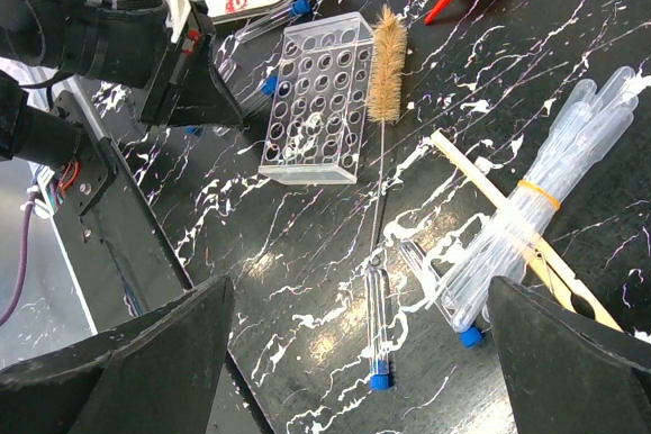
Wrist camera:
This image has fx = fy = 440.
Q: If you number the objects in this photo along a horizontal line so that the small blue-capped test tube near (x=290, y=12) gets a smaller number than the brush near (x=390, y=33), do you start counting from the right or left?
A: left
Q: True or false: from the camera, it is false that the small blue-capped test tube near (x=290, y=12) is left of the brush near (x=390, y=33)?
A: false
